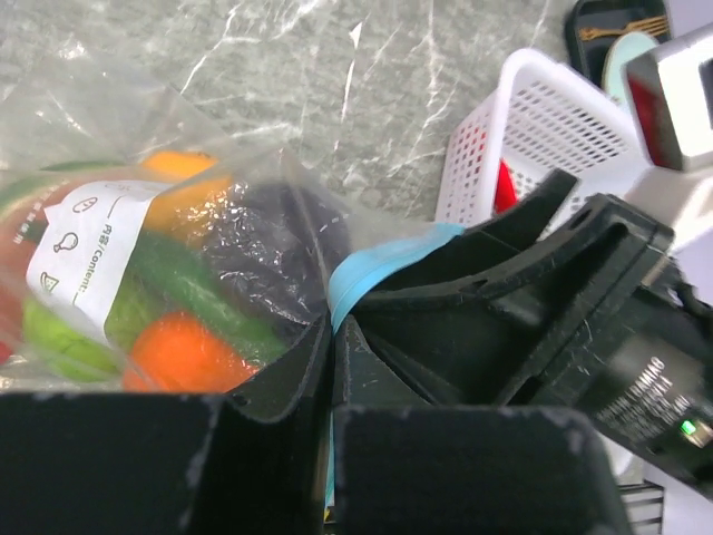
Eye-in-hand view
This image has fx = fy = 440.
Does pixel (683, 479) appear deeper in the image than pixel (468, 67)?
(A) Yes
(B) No
Answer: (B)
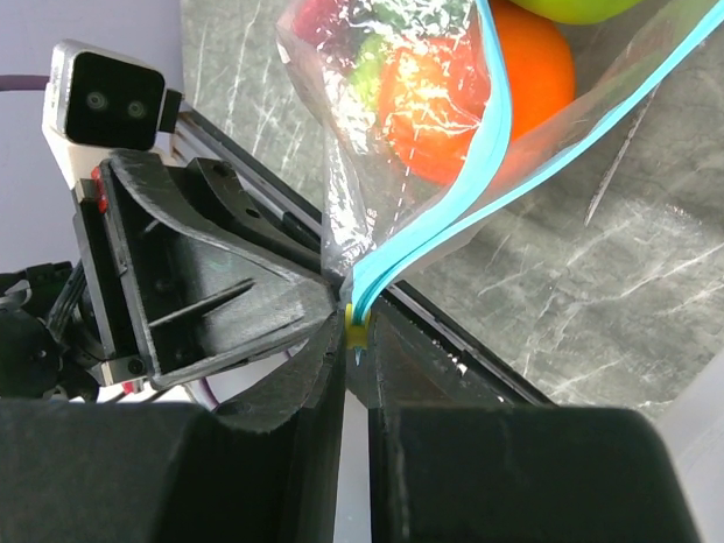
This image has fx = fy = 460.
Does pixel (12, 146) appear deeper in the image than pixel (163, 410)?
(A) Yes
(B) No
Answer: (A)
